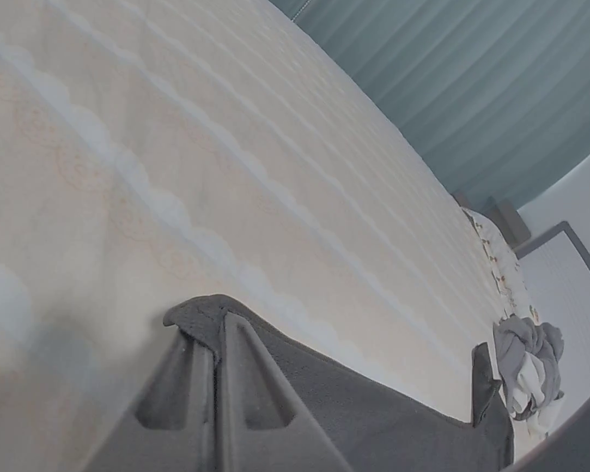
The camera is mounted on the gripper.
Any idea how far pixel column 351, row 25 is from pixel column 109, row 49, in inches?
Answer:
About 55.0 inches, straight-line.
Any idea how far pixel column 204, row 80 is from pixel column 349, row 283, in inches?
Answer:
About 7.9 inches, straight-line.
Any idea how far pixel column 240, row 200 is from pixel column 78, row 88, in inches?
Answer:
About 4.6 inches, straight-line.
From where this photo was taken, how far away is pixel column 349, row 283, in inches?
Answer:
That's 8.8 inches.
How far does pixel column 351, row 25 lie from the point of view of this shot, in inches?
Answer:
Close to 45.3 inches.
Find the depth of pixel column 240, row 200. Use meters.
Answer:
Somewhere near 0.171 meters.
